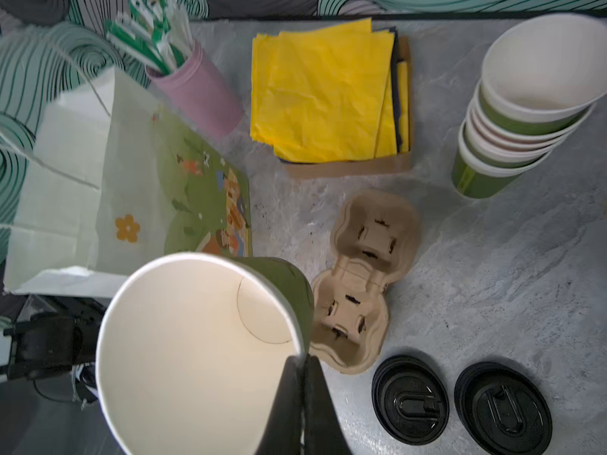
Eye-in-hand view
pixel (566, 273) distance from viewpoint (centimetres) = 32
depth of pixel (270, 234) (centimetres) = 46
pixel (436, 60) vs pixel (107, 209) closest = pixel (107, 209)
